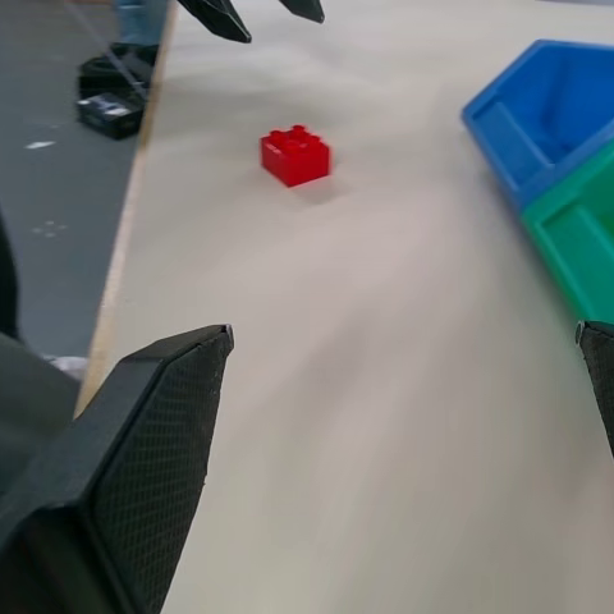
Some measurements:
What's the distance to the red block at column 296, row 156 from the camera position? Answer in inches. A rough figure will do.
Approximately 12 in.
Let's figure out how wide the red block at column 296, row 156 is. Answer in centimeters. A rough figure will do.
About 4 cm across.
